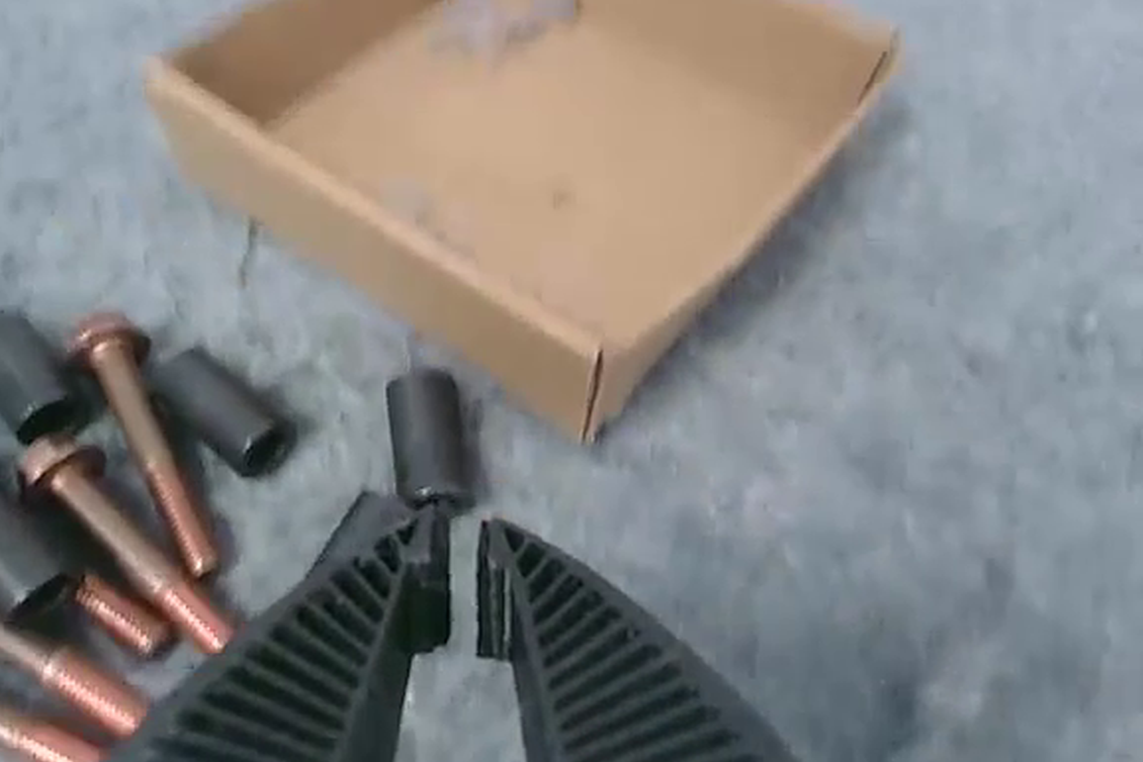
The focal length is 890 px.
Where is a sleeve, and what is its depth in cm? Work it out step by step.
Location: (428, 438)
Edges: (391, 444), (466, 436)
Size in pixels = sqrt((466 - 391)^2 + (444 - 436)^2) = 75 px
Actual size ≈ 1.8 cm
Depth = focal length * actual size / size in pixels = 890 * 1.8 / 75 = 21.4 cm
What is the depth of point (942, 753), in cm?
18.4
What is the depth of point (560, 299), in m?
0.263
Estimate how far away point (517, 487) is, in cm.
21.5
